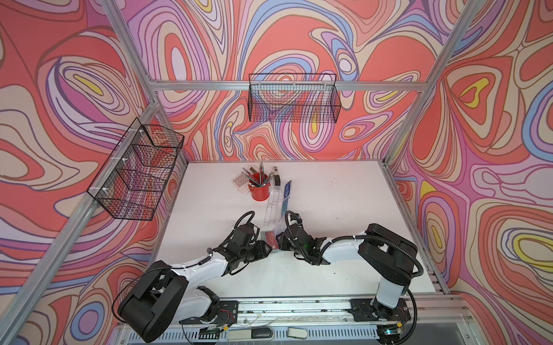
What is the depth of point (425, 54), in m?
0.856
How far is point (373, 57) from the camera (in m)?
0.868
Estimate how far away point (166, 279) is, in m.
0.471
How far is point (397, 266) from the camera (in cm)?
47.1
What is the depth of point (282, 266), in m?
0.853
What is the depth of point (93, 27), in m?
0.635
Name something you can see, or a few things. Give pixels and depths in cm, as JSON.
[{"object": "pink calculator", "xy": [241, 181], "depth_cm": 112.2}, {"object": "red pen cup", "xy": [259, 188], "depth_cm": 102.8}, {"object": "aluminium base rail", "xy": [391, 319], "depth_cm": 66.2}]
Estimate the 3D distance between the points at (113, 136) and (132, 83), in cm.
25.7
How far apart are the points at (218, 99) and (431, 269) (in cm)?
120.0
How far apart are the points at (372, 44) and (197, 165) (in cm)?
105.2
